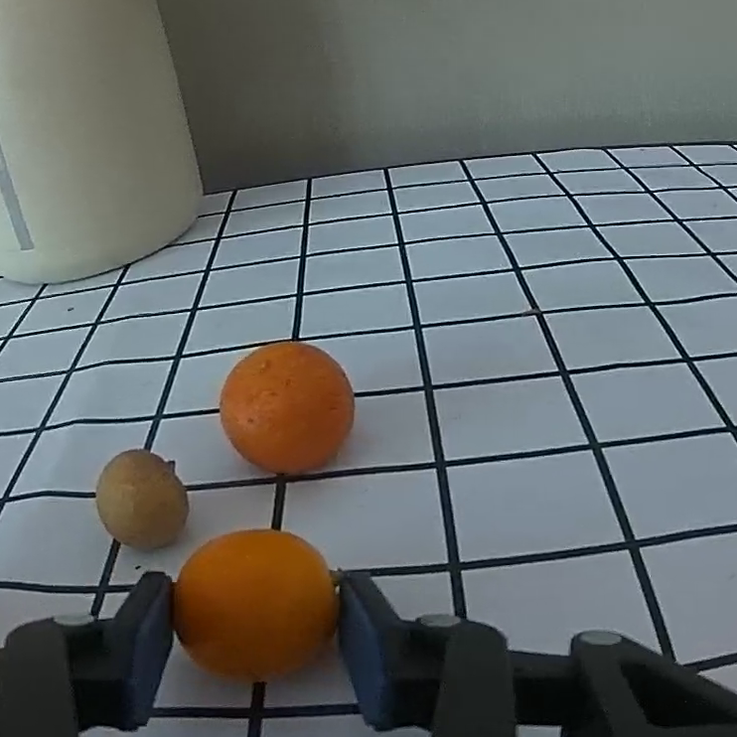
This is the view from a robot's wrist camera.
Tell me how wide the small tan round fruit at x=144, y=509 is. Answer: 0.025 metres.
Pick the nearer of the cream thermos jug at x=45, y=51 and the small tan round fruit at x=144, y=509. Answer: The small tan round fruit.
